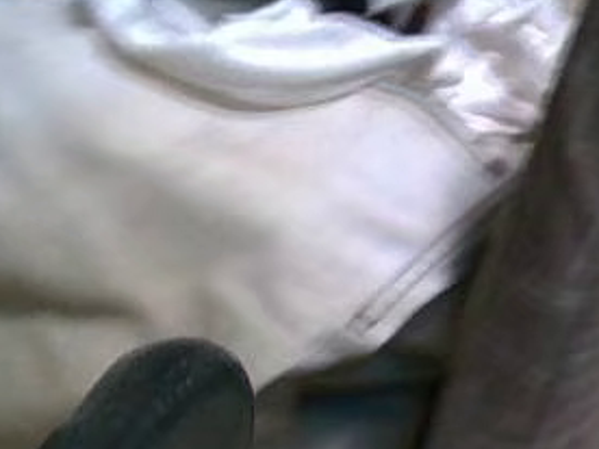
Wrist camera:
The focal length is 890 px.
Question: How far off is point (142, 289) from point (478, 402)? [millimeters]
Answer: The distance is about 134 mm.

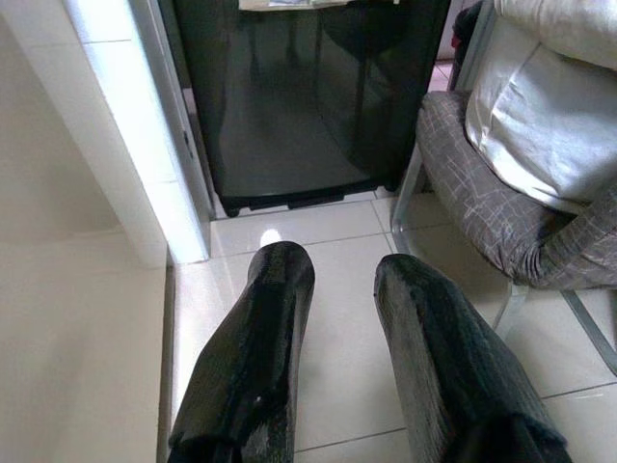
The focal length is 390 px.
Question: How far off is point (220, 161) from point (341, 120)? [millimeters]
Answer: The distance is about 311 mm.

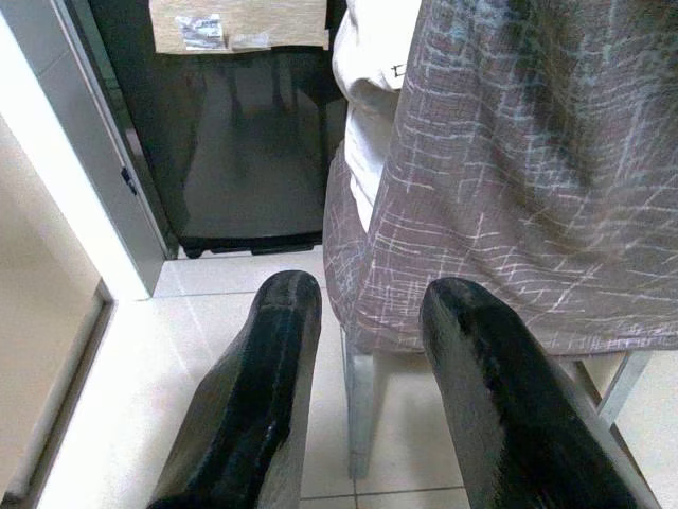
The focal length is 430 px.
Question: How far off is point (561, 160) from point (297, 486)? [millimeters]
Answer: The distance is about 199 mm.

